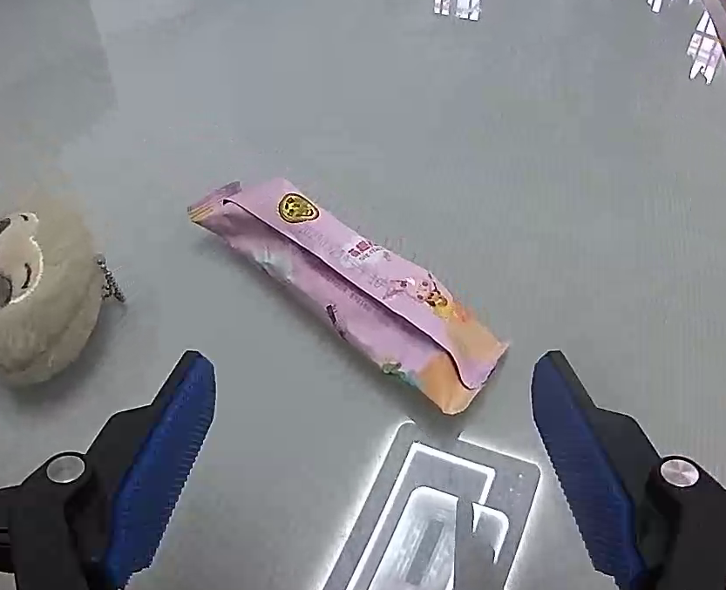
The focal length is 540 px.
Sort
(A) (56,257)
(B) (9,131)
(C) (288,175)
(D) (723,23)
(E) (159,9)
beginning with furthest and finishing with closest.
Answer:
(D) (723,23) → (E) (159,9) → (B) (9,131) → (C) (288,175) → (A) (56,257)

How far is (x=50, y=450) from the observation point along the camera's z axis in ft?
0.523

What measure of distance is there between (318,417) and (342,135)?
14.7cm

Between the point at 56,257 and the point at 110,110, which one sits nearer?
the point at 56,257

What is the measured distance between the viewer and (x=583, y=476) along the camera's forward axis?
86 mm

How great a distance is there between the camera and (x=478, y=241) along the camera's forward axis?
21.5 centimetres

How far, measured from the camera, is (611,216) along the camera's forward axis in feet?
0.733

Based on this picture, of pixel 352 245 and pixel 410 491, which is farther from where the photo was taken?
pixel 352 245

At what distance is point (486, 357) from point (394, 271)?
0.136 ft

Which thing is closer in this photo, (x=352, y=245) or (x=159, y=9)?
(x=352, y=245)

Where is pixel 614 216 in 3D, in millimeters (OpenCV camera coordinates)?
(114, -34, 223)

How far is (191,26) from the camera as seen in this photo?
0.340 meters

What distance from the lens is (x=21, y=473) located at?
153 millimetres

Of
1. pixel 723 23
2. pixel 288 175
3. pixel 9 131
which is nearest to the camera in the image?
pixel 288 175

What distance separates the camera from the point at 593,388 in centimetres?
17.4

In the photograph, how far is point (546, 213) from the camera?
224 millimetres

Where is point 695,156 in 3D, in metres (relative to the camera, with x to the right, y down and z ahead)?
(0.187, -0.073, 0.252)

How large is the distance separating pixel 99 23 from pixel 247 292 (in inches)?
12.60

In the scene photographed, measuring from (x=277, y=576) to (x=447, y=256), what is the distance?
134mm

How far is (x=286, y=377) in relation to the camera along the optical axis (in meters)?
0.180

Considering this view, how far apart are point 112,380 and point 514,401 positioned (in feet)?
0.460

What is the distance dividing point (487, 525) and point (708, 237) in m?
0.171

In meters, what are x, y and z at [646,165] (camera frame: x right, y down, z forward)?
(0.148, -0.065, 0.245)
